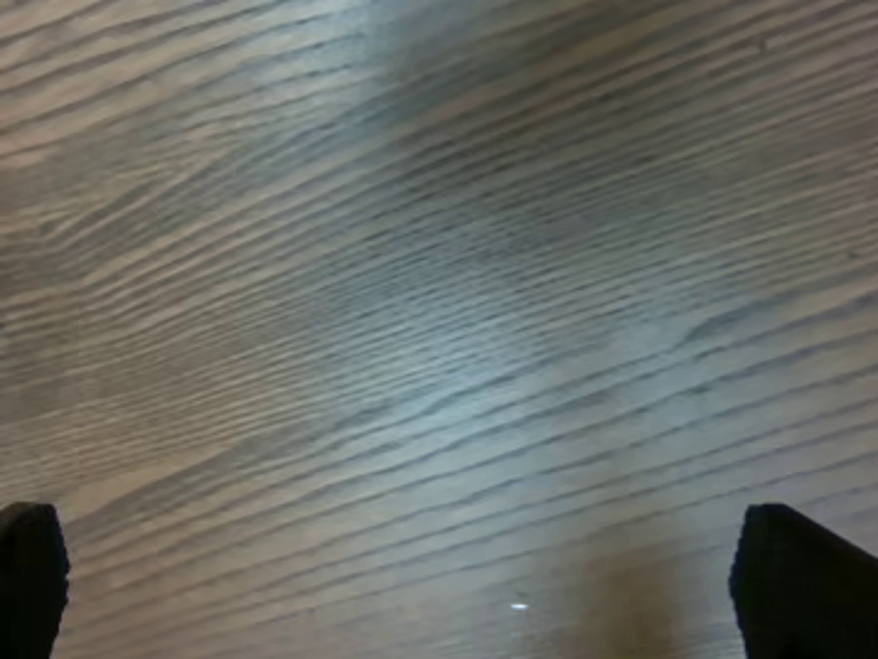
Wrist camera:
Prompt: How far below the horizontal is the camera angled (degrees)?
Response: 60

